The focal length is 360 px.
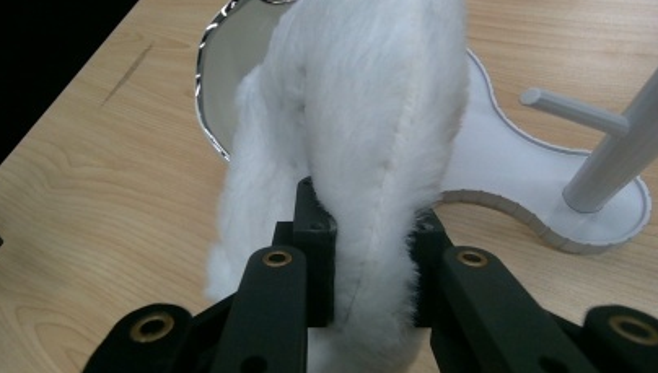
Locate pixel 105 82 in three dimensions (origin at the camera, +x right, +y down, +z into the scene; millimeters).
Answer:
(-240, -112, 373)

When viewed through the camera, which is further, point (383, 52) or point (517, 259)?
point (517, 259)

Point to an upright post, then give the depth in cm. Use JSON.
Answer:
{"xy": [624, 142], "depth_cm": 14.1}

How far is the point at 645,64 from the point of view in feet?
0.771

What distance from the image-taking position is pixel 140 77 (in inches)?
14.25

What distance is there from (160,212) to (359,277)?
0.805 feet

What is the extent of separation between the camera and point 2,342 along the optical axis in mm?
262

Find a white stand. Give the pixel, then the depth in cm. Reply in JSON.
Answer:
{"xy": [502, 163], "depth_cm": 21.6}

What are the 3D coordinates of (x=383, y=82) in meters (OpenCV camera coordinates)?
(0.011, -0.022, 0.074)

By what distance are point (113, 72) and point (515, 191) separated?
0.403m

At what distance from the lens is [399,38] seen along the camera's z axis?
0.073m

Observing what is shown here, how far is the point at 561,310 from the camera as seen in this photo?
0.187 metres

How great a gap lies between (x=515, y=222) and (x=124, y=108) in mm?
356

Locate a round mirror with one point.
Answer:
(225, 78)

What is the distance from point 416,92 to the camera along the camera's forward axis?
73mm

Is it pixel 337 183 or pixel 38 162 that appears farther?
pixel 38 162

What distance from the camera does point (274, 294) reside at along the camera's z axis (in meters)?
0.061

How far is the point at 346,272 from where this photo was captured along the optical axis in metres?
0.080

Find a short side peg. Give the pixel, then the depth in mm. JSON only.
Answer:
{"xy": [575, 111], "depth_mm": 129}

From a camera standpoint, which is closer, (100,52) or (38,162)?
(38,162)

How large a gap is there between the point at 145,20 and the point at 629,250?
48.9 centimetres
